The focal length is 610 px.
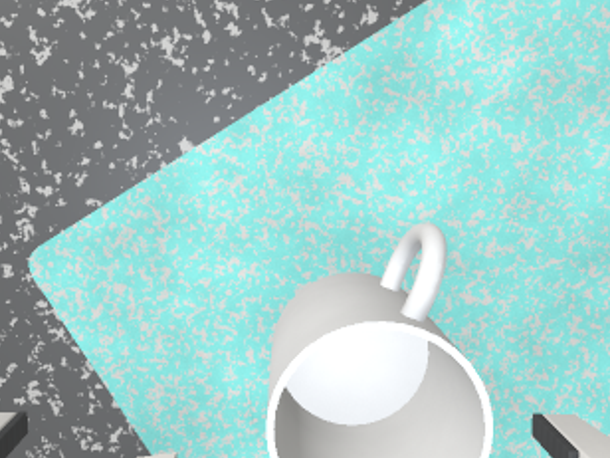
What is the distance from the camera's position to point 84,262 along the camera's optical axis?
31.6 cm

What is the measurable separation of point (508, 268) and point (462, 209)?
40 millimetres

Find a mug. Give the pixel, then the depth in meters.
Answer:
[375,389], 0.325 meters

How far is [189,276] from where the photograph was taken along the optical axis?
0.318 meters

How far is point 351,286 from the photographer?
28.8 cm

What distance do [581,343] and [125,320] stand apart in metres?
0.242

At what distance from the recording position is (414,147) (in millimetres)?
314

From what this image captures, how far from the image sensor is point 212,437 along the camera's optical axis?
33.0 centimetres

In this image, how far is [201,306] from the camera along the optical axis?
1.052 ft

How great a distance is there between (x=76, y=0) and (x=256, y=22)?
9.2 centimetres

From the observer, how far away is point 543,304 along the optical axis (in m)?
0.326

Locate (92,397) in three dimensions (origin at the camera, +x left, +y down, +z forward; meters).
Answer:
(0.117, 0.093, 0.326)

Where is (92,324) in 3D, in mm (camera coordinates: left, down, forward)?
(115, 51, 320)

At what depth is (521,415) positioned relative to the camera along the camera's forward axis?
33.3 centimetres
